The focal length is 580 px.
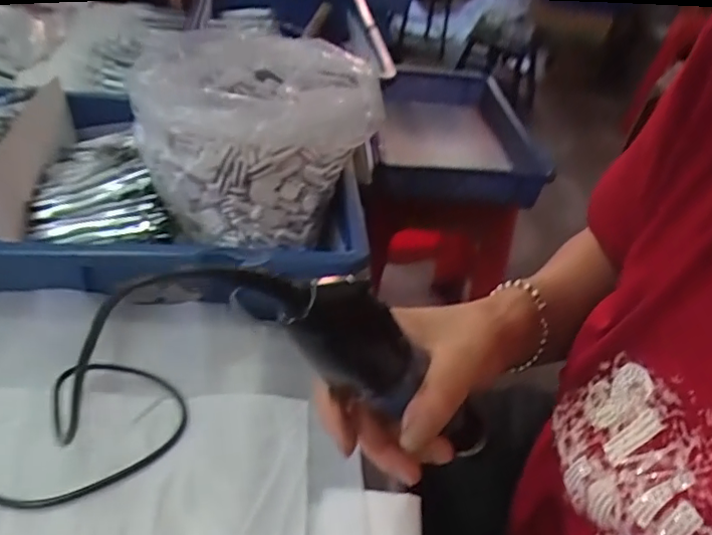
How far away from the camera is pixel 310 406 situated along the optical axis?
0.419m

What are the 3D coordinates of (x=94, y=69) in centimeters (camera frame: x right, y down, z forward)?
(-39.3, -29.7, 87.5)

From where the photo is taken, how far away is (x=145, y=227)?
518 millimetres

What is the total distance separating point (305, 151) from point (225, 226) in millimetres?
93

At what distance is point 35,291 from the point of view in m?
0.448

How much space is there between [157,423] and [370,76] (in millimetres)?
322

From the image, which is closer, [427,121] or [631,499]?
[631,499]

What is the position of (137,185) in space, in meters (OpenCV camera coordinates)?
(-0.202, -0.076, 0.538)

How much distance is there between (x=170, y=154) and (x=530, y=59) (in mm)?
2250

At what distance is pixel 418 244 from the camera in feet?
4.630

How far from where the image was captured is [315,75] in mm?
531

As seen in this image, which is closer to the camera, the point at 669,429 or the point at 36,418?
the point at 669,429

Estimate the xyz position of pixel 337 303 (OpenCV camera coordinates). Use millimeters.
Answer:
(-7, 15, 242)

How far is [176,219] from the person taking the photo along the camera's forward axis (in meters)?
0.526

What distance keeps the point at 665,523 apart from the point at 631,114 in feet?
7.877

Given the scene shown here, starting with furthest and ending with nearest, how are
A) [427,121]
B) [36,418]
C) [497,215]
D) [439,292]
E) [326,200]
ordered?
[439,292] → [427,121] → [497,215] → [326,200] → [36,418]

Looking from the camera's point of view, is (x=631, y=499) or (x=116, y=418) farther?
(x=116, y=418)

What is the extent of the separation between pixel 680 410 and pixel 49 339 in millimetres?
429

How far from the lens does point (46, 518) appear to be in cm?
33.7

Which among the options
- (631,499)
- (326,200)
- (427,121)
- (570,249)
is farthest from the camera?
(427,121)

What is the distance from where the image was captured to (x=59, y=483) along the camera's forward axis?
1.161 ft

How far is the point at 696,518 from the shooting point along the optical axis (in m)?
0.241

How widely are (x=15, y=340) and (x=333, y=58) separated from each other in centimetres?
35.7
